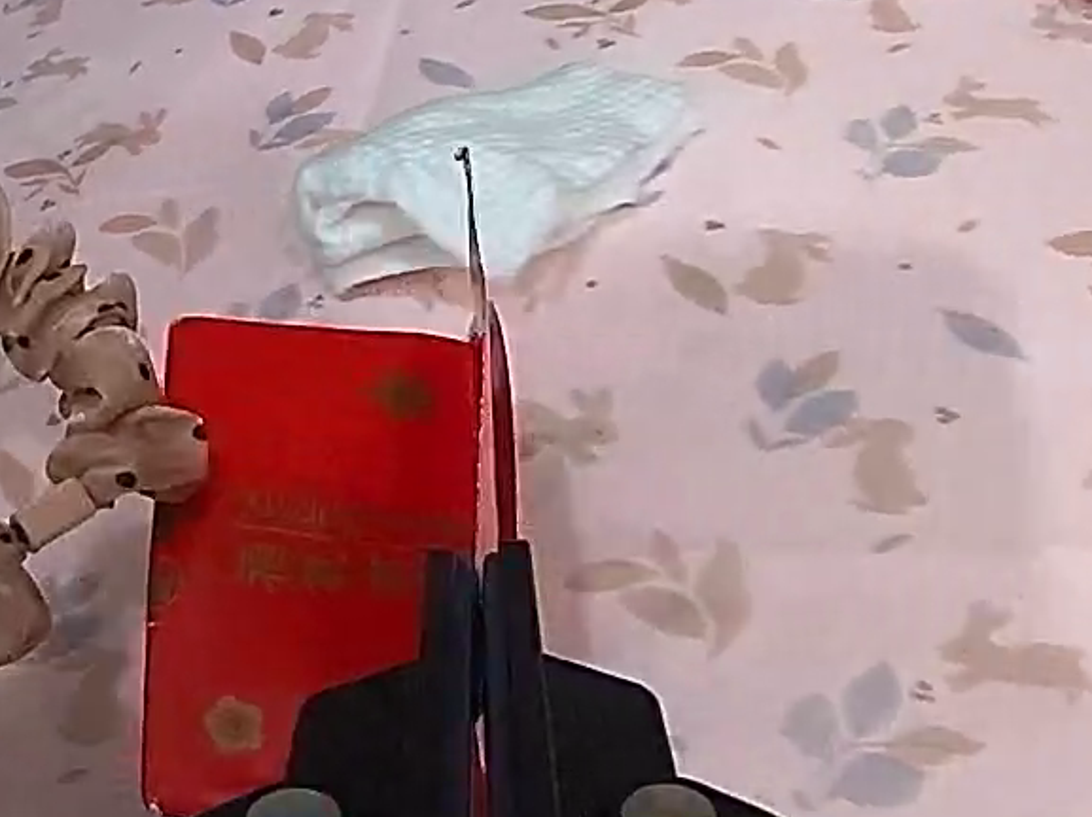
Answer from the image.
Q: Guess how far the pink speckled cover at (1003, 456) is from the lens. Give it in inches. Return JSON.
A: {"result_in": 9}
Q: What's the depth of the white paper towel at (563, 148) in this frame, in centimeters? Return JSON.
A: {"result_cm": 27}
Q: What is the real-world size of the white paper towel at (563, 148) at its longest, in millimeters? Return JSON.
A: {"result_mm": 101}
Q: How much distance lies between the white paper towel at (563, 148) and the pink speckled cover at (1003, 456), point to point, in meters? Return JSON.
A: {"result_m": 0.12}
